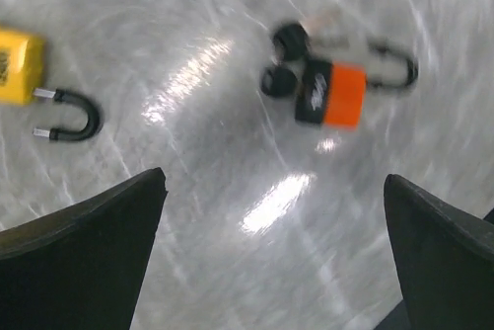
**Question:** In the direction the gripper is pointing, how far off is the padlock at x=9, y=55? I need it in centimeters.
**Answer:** 10.1 centimeters more.

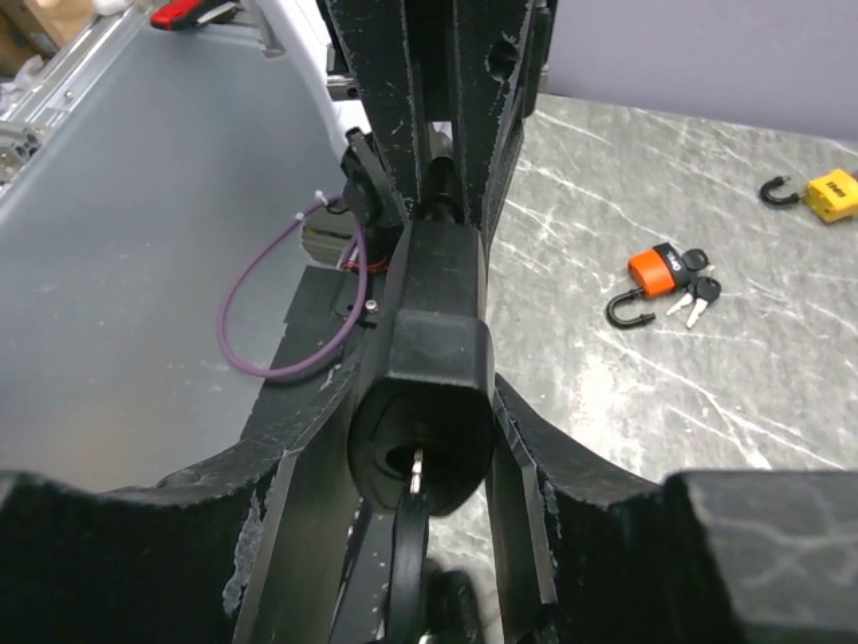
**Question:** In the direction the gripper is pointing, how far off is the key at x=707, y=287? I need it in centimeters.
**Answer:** 25.7 centimeters more.

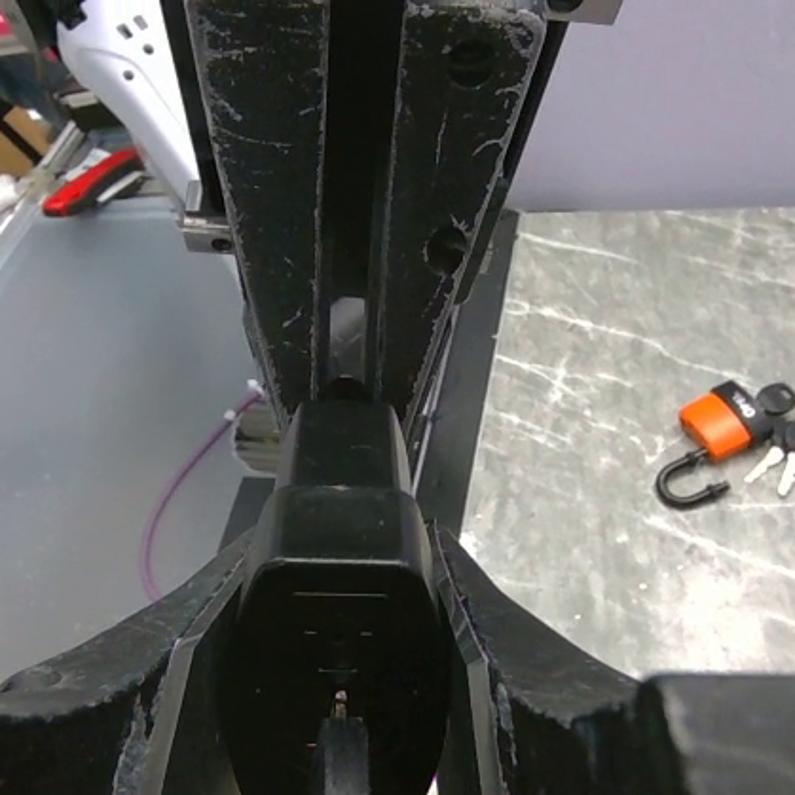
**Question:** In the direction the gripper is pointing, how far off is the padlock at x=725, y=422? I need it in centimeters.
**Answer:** 24.5 centimeters more.

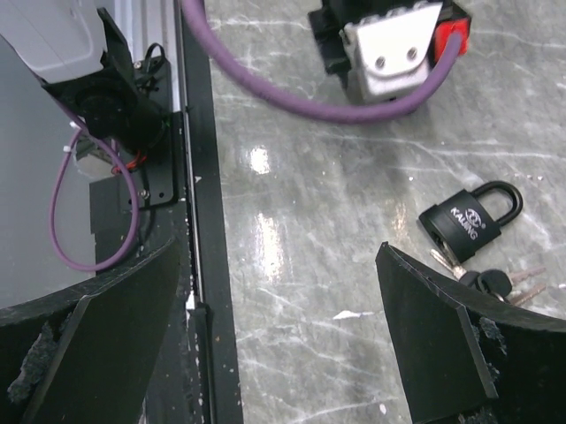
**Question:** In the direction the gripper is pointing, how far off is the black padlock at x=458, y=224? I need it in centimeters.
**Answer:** 10.9 centimeters more.

